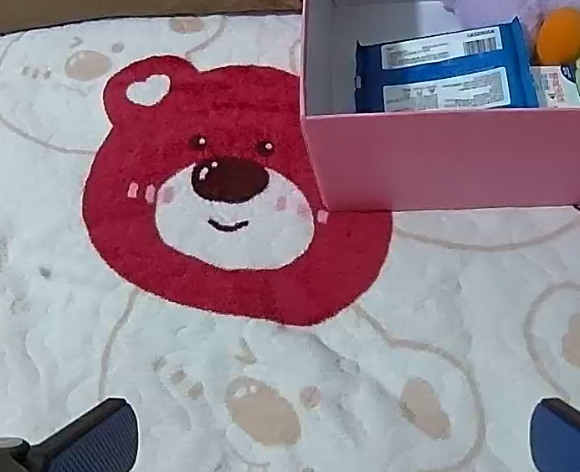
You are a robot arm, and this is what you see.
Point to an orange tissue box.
Not found
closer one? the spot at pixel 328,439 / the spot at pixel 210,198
The spot at pixel 328,439
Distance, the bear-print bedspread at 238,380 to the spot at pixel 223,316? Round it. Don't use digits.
Four centimetres
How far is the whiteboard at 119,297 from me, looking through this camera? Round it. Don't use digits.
Whiteboard not found
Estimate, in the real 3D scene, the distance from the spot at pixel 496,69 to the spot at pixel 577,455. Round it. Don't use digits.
Thirty-five centimetres
